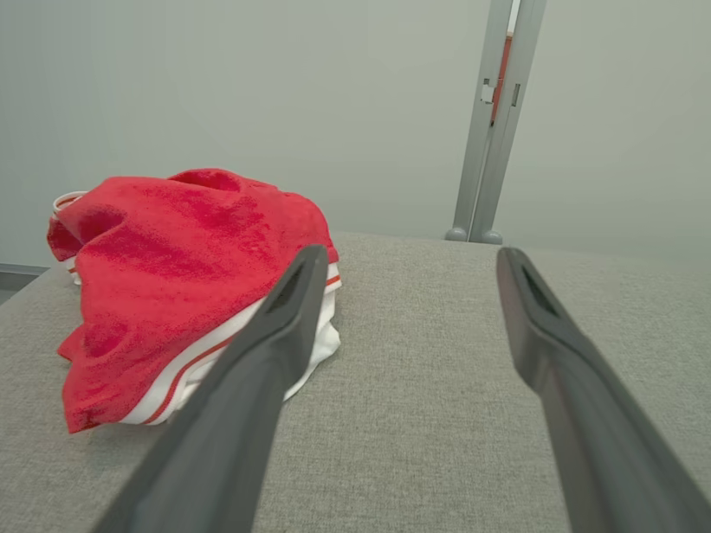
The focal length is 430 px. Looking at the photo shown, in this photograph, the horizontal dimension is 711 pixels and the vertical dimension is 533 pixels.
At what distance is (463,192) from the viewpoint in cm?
72.7

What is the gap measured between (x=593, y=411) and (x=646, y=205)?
32.07 inches

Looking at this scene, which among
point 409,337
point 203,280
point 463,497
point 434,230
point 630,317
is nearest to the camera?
point 463,497

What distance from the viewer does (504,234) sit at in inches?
29.85

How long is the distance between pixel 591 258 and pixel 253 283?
0.370 m

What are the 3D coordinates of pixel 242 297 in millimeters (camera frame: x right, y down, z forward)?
(-62, 17, 246)

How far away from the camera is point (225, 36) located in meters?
0.637

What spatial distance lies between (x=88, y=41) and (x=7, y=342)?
559mm

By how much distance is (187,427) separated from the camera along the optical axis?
0.065m

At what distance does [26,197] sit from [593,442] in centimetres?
100.1

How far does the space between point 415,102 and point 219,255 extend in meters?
0.506

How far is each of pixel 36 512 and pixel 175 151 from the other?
0.634 metres

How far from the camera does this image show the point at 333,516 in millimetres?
208

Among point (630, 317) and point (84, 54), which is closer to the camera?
point (630, 317)

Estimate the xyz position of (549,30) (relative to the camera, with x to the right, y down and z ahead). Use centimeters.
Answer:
(29.0, -35.4, 58.1)

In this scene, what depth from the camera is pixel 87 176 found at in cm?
78.1

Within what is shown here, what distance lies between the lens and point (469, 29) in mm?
594

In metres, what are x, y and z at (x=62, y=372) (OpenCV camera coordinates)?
(-0.182, 0.066, 0.283)

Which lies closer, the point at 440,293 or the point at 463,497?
the point at 463,497

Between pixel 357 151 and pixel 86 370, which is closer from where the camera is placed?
pixel 86 370

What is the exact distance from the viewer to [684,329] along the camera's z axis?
0.326m

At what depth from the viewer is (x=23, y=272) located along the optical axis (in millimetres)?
901

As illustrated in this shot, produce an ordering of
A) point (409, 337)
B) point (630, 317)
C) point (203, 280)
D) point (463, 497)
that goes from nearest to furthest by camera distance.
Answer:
1. point (463, 497)
2. point (203, 280)
3. point (409, 337)
4. point (630, 317)
